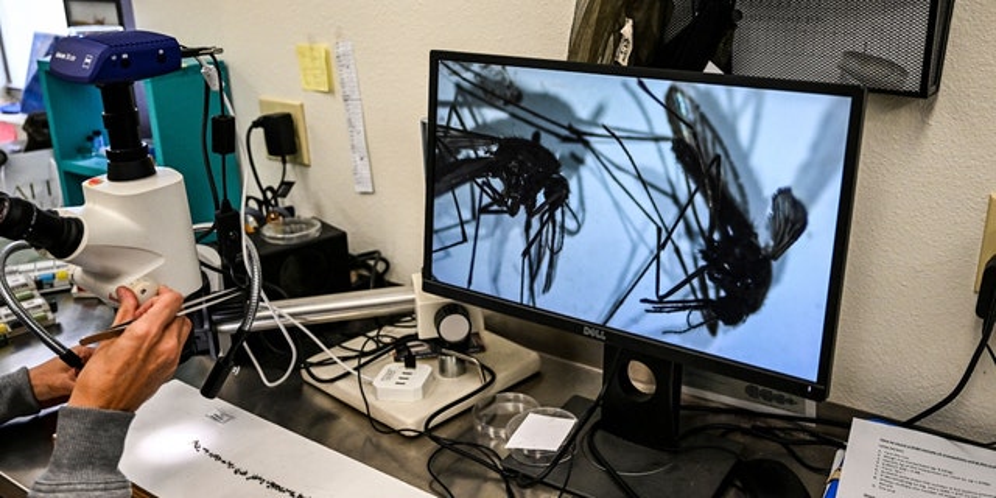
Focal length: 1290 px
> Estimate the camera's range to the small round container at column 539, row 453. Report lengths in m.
approximately 1.386 meters
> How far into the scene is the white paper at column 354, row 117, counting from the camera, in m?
approximately 1.792 meters
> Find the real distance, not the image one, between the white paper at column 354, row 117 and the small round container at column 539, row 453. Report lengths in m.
approximately 0.622 meters
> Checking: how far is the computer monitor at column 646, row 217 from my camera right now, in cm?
approximately 129.3 centimeters
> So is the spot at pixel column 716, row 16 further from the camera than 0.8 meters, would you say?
yes
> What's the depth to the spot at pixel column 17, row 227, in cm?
approximately 131.7 centimeters
